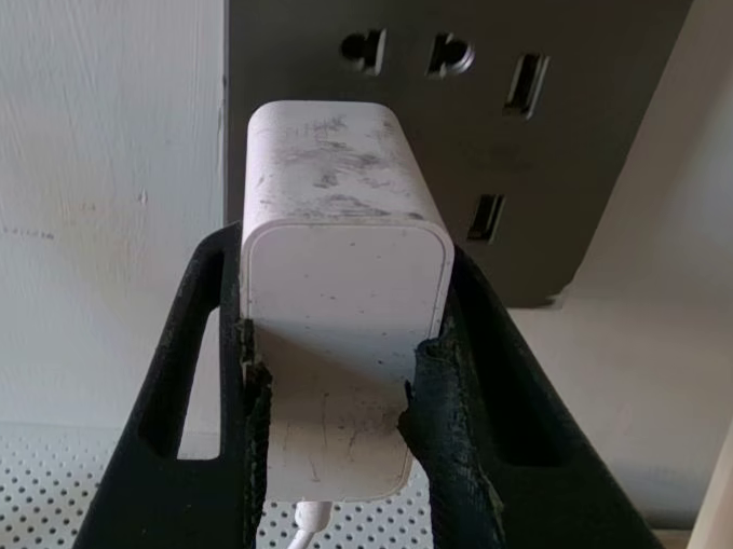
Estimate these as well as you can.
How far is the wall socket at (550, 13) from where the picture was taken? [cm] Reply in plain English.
The estimated depth of the wall socket at (550, 13) from the camera is 14.2 centimetres.

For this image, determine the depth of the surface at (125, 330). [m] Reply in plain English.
From where the picture was taken, the surface at (125, 330) is about 0.191 metres away.

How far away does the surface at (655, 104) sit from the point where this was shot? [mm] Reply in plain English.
The z-distance from the camera to the surface at (655, 104) is 168 millimetres.

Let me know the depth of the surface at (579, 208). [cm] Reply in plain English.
The camera is separated from the surface at (579, 208) by 17.3 centimetres.

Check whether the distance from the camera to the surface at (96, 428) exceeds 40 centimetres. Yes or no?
no

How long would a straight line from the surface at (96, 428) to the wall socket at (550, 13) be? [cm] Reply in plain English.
Measured in 3D, the distance from the surface at (96, 428) to the wall socket at (550, 13) is 17.5 centimetres.

